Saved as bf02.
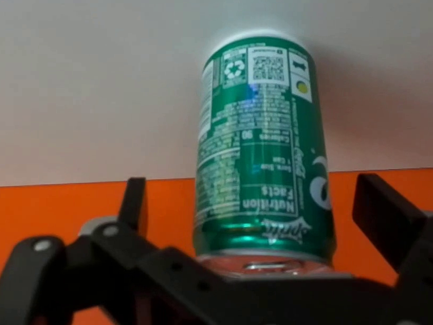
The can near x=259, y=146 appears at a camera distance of six inches.
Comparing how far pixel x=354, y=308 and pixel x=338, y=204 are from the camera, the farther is pixel x=338, y=204.
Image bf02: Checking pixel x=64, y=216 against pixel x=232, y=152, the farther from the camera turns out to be pixel x=64, y=216.
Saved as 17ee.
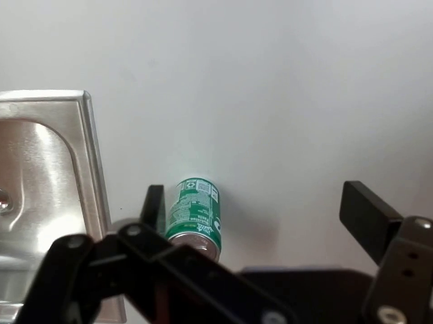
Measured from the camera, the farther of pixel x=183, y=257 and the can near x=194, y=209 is the can near x=194, y=209.
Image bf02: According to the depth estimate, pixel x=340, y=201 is twelve inches from the camera.
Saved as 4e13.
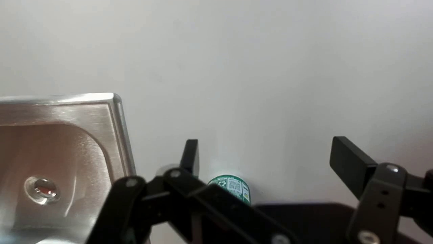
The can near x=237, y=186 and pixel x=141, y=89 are six inches apart.
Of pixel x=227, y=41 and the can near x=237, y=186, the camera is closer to pixel x=227, y=41.
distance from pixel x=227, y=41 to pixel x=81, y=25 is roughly six inches
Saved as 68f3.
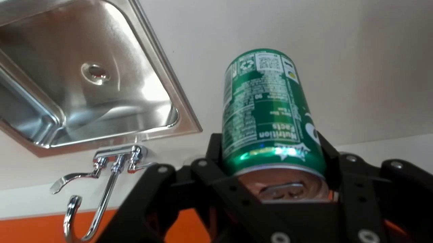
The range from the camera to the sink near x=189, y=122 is twenty-two inches.
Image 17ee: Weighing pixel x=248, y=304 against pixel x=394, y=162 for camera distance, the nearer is pixel x=248, y=304.
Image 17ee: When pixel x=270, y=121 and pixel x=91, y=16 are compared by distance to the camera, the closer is pixel x=91, y=16.
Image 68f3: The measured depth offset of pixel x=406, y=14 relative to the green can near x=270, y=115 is nine inches.
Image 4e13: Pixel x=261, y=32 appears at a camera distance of nine inches.
